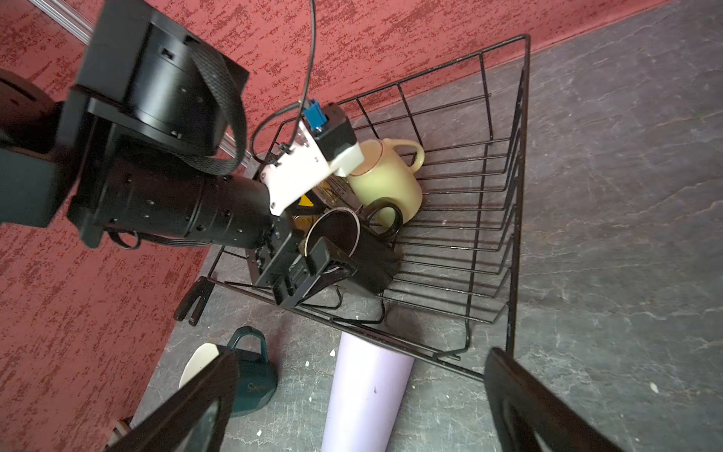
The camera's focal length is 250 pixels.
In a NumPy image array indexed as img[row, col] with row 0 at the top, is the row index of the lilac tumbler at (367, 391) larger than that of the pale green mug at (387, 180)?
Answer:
Yes.
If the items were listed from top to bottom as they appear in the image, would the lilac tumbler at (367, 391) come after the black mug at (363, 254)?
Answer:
Yes.
